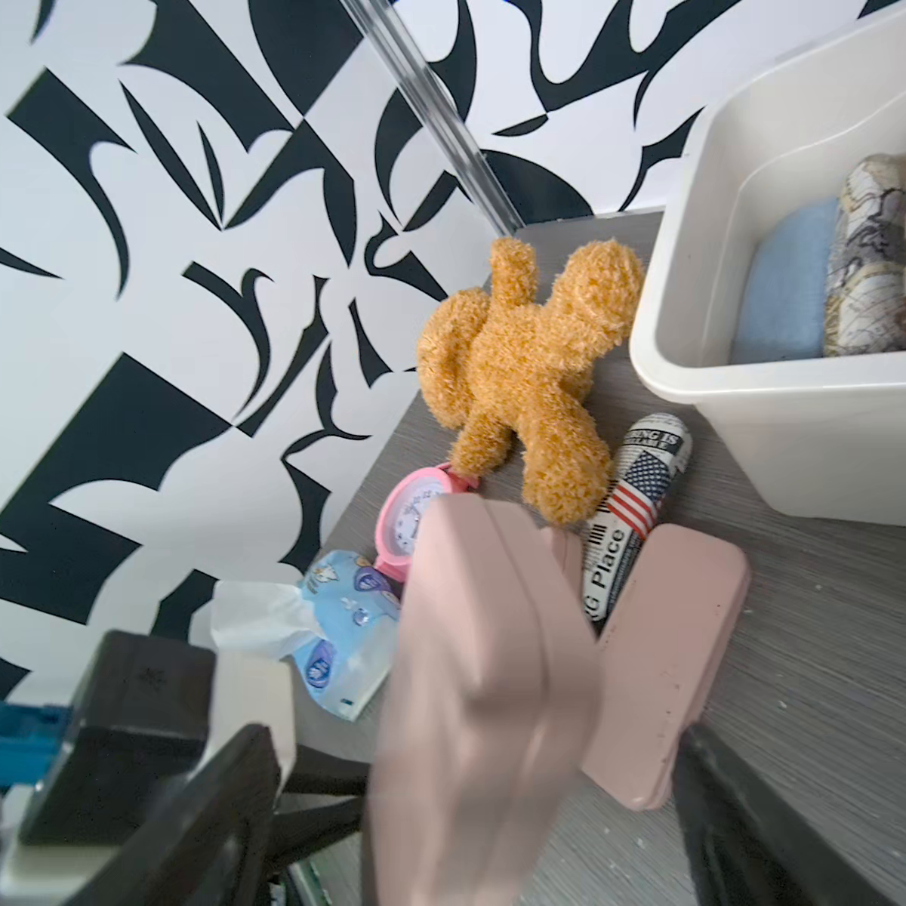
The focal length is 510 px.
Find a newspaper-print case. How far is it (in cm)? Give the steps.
Pixel: (635, 503)
Opposite edges: (600, 504), (651, 531)
Span in the image = √((651 − 600)² + (531 − 504)²) = 58 px
Real span ≈ 4.2 cm
Depth = focal length × real span ÷ span in the image = 510 × 4.2 ÷ 58 = 36.9 cm
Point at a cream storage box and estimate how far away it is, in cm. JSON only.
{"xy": [881, 377], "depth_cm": 18.1}
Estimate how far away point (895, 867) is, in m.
0.243
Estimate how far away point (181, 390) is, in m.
0.575
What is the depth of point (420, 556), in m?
0.148
